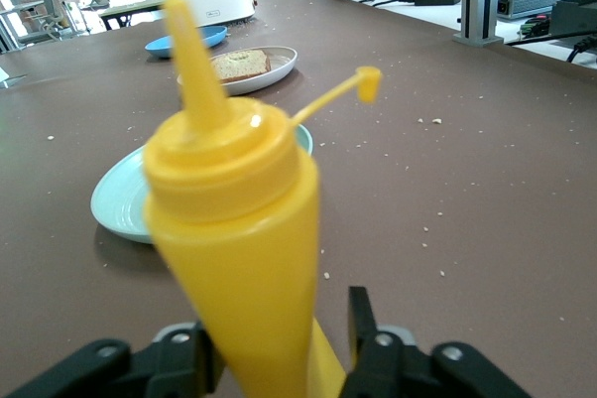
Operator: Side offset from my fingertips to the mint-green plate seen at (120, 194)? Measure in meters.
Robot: 0.171m left.
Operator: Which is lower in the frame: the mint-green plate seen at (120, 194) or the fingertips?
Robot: The fingertips.
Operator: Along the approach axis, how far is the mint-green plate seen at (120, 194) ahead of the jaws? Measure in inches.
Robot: 7.5in.
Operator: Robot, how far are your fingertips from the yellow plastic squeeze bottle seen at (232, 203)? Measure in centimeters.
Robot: 9.9cm.
